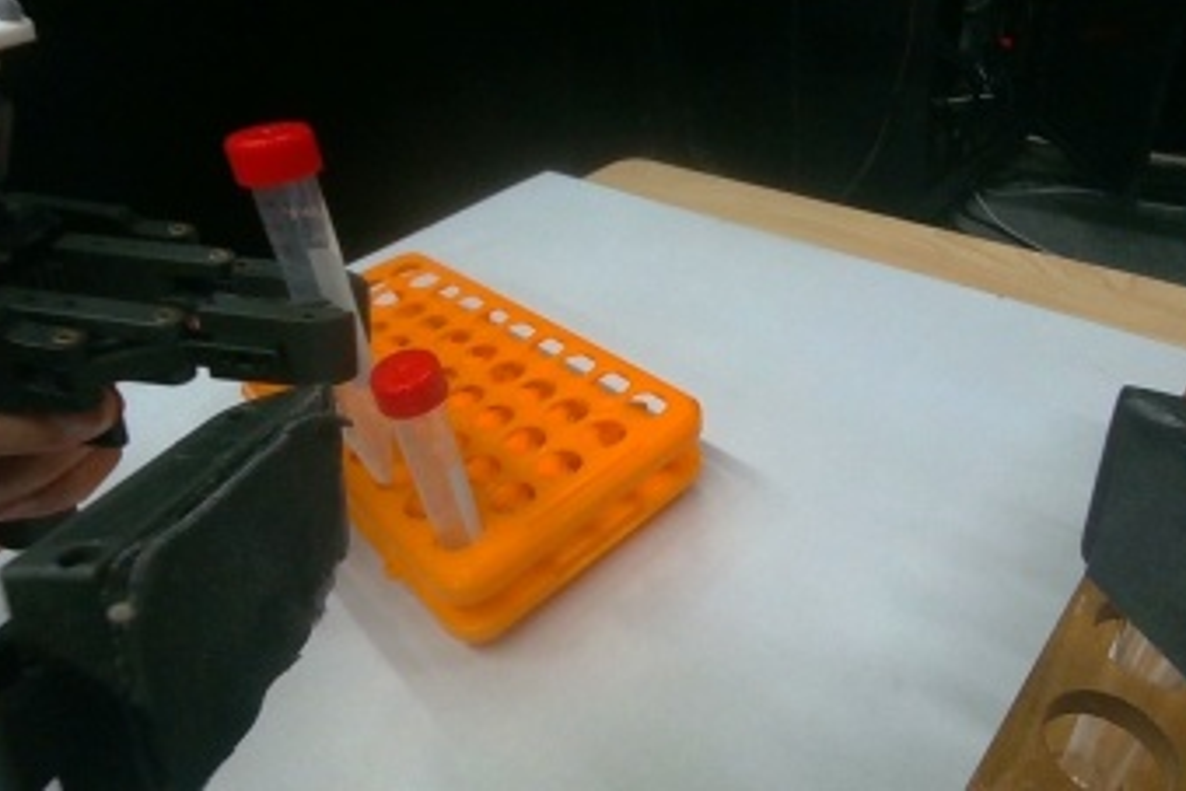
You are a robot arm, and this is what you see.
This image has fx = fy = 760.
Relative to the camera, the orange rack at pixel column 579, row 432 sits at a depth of 30.1 centimetres.
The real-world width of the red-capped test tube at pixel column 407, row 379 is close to 1.6 centimetres.
